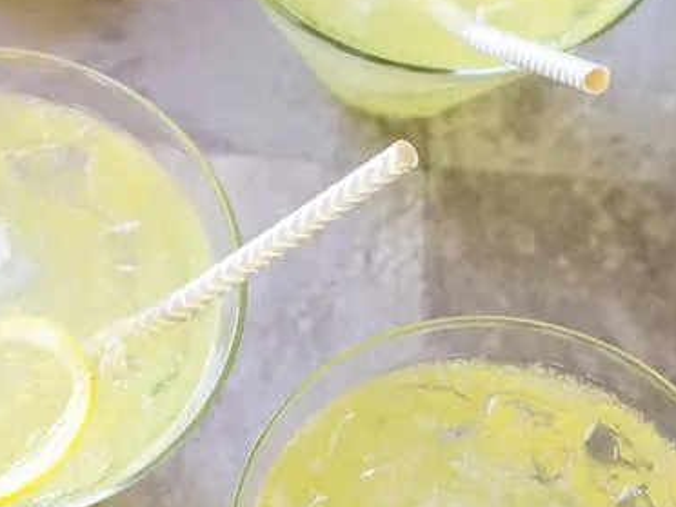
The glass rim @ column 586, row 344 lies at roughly 65 cm from the camera.
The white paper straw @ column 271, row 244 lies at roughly 59 cm from the camera.
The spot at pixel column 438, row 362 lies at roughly 65 cm from the camera.
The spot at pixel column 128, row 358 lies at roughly 64 cm from the camera.
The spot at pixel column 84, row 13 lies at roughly 71 cm from the camera.
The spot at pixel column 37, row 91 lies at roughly 67 cm from the camera.
